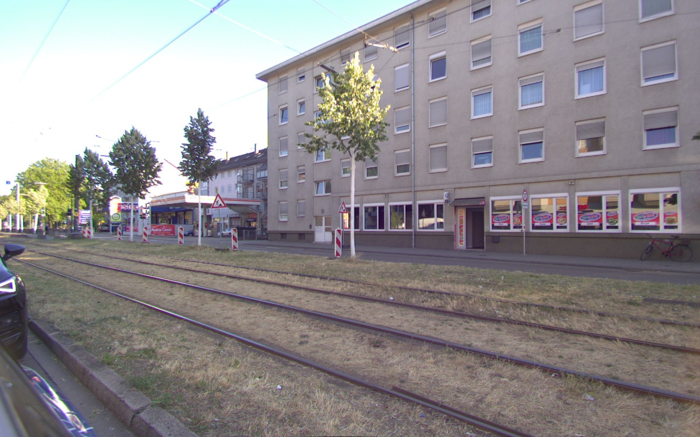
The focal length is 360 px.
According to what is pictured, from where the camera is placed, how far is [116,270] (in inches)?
454

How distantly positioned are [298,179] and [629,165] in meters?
21.5

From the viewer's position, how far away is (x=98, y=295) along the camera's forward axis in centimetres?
731

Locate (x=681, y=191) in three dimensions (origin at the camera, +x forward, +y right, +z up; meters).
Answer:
(14.88, 13.76, 1.03)

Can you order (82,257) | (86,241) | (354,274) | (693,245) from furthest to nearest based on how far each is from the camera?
(86,241) → (82,257) → (693,245) → (354,274)

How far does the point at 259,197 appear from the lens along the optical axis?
192 feet

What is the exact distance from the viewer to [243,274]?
1079 centimetres

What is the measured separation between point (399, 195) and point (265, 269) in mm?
13325

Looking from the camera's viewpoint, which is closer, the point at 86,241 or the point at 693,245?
the point at 693,245

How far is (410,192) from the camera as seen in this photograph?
75.6ft

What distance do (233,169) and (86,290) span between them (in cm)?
5866

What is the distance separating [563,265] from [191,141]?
1872 centimetres

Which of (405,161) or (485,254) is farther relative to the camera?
(405,161)

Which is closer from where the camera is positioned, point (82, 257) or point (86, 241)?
point (82, 257)

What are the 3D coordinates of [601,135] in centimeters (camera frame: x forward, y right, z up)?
(1663, 1174, 364)

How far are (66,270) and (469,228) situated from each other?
65.2 ft

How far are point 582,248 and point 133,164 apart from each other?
27705 millimetres

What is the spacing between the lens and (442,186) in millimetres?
21477

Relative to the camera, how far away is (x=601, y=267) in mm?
13846

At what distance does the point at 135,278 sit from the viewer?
1001 cm

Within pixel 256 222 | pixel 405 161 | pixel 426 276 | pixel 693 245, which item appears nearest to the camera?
pixel 426 276

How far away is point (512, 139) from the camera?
19040mm

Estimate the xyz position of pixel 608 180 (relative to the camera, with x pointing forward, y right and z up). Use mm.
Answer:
(16399, 11896, 1639)
